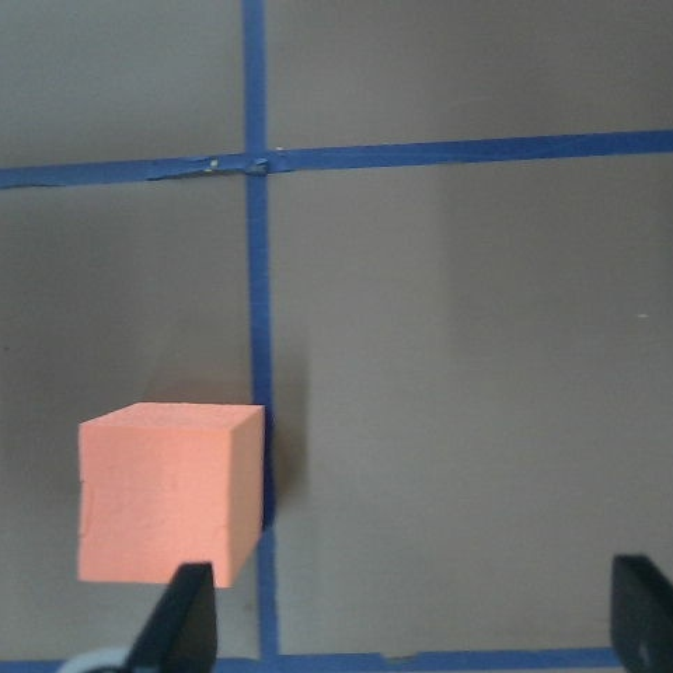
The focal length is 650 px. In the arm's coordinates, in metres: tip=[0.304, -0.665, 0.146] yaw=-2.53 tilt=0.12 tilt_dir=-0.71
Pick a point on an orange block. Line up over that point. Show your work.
Orange block: pixel (168, 491)
Going straight down, the gripper lands at: (398, 465)
Error right in the image ≈ -0.089 m
Error up in the image ≈ 0.002 m
Image right, in the arm's axes = (cos(yaw), sin(yaw)) = (cos(-2.53), sin(-2.53)) = (-0.819, -0.574)
Image up, in the arm's axes = (-sin(yaw), cos(yaw)) = (0.574, -0.819)
Move = error right * image right + error up * image up = -0.089 * (-0.819, -0.574) + 0.002 * (0.574, -0.819) = (0.074, 0.049) m
Goal = tip + move = (0.304, -0.665) + (0.074, 0.049) = (0.378, -0.616) m
Length of the move = sqrt(0.074^2 + 0.049^2) = 0.089 m
Lined up to begin with (within 0.02 m)? 0.089 >= 0.02, so no
